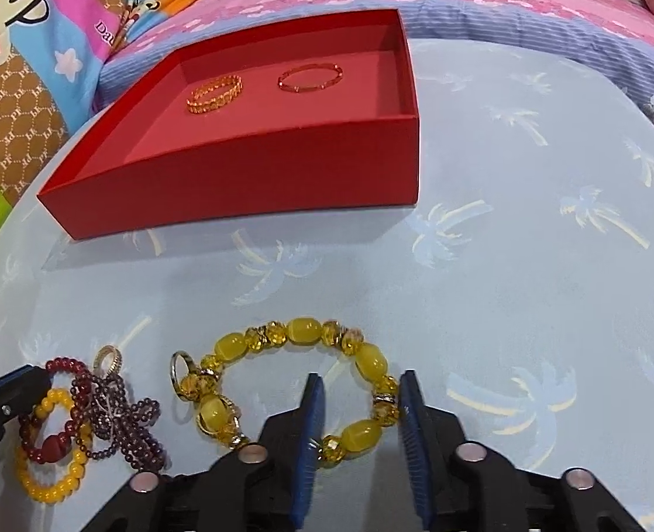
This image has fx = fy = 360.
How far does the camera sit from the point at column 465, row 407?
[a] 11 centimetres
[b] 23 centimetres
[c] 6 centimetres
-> a
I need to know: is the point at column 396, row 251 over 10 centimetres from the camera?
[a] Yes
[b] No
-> a
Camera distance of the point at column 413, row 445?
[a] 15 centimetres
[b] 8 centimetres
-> b
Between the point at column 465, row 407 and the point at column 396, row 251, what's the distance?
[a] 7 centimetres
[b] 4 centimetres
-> a
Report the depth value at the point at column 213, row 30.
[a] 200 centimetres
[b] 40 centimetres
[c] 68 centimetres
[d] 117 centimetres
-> b
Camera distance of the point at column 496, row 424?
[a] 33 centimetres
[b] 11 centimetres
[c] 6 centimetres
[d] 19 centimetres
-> b
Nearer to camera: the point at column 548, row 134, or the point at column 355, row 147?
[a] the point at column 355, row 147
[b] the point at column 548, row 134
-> a
